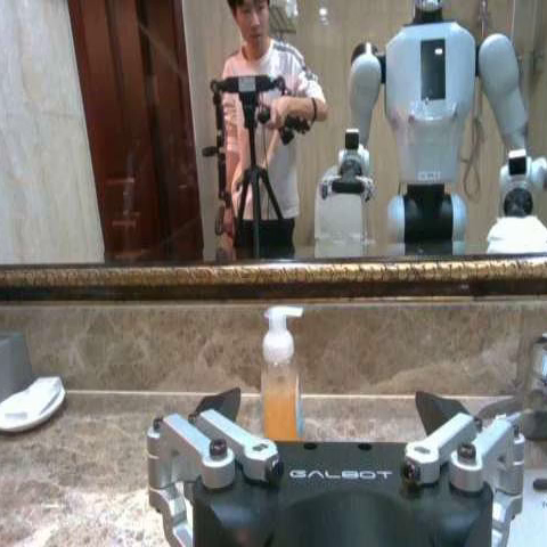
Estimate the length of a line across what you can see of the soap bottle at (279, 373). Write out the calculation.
Physical span ≈ 4.7 cm
Endpoints: (262, 373), (298, 373)
Span in the image = 298 - 262 = 36 px
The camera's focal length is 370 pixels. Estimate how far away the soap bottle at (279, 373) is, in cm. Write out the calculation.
Depth = focal length * physical span / span in the image = 370 * 4.7 / 36 = 48.3 cm
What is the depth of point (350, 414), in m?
0.567
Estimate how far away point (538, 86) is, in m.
2.494
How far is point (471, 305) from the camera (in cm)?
55.7
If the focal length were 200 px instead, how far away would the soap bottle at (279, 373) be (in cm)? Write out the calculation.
Depth = focal length * physical span / span in the image = 200 * 4.7 / 36 = 26.1 cm
